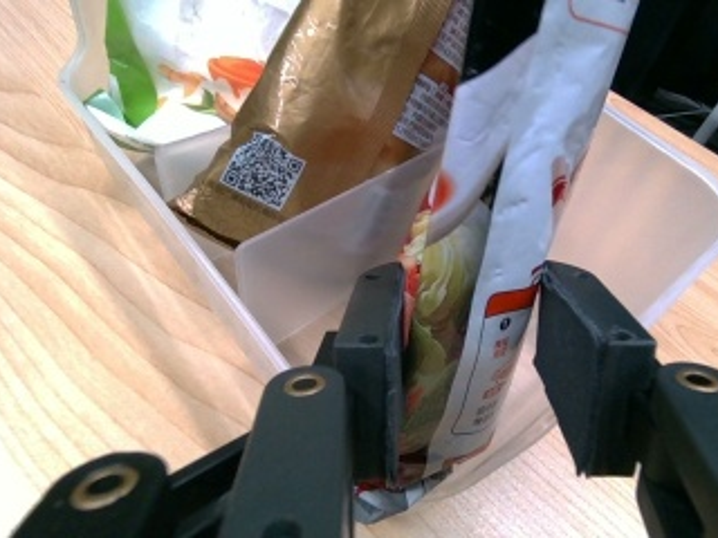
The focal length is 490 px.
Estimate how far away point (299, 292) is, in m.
0.182
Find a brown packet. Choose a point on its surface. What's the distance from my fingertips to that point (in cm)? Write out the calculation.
Where the fingertips would meet: at (470, 297), depth: about 11.2 cm
Brown packet: at (308, 146), depth: about 15.6 cm
Ahead = object depth - fingertip depth = 15.6 - 11.2 = 4.4 cm
Right of the fingertips: about -4.8 cm
Down from the fingertips: about -4.6 cm
Total distance = sqrt(ahead^2 + right^2 + down^2) = sqrt(4.4^2 + (-4.8)^2 + (-4.6)^2) = 8.0 cm
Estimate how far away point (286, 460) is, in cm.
5.5
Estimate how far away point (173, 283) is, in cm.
20.2
